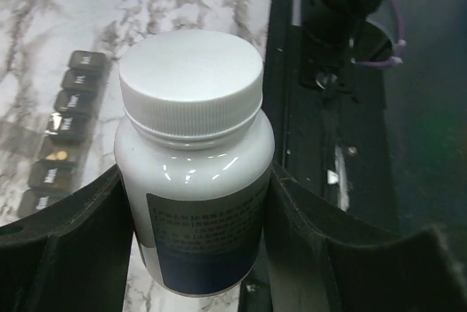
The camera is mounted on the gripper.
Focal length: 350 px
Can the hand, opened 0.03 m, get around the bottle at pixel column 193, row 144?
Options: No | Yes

No

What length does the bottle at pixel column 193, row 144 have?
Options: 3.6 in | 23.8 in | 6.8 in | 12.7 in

3.6 in

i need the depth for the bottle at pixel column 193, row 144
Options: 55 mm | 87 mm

87 mm

